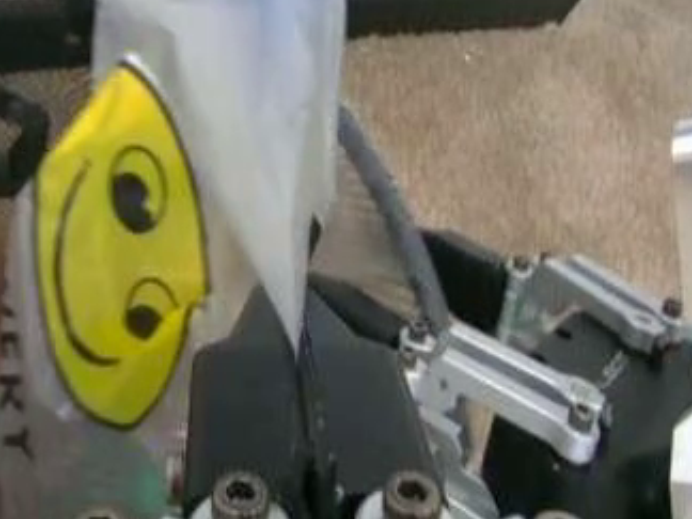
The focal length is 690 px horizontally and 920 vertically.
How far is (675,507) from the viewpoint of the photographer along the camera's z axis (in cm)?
19.6

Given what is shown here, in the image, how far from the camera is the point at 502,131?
691 mm

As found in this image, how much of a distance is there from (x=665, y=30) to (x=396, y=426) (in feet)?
2.788

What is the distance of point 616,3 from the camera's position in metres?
0.838

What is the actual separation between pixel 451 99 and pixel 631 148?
207mm

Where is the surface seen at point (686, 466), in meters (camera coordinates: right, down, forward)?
(0.086, 0.041, 0.195)

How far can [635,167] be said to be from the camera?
2.471 feet

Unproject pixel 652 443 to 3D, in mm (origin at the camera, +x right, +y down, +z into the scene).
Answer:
(81, 38, 203)

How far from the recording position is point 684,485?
7.62 inches

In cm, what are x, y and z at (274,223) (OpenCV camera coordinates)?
(-1.4, -0.5, 13.2)

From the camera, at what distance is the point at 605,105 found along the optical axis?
2.521ft

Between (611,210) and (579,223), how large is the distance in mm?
43

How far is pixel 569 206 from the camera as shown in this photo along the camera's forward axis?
27.34 inches

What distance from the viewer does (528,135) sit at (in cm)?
70.5

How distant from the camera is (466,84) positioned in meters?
0.690
